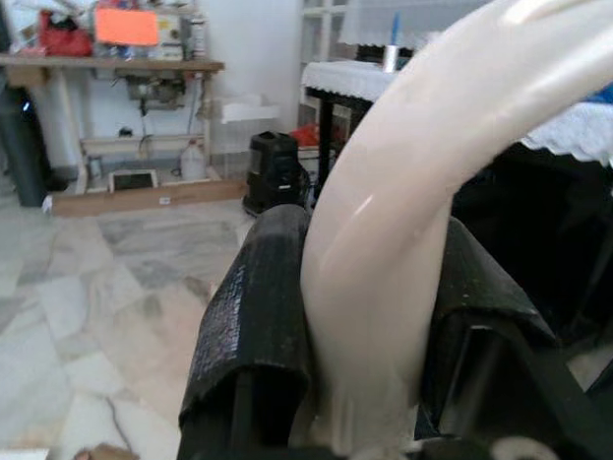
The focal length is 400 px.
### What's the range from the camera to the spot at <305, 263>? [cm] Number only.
6.3

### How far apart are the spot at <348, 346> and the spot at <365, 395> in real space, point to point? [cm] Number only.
1.1

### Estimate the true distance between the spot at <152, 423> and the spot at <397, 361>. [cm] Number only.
105.2

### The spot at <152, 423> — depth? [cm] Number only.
94.0

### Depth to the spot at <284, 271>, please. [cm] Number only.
6.8

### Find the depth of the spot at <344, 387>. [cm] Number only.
6.4

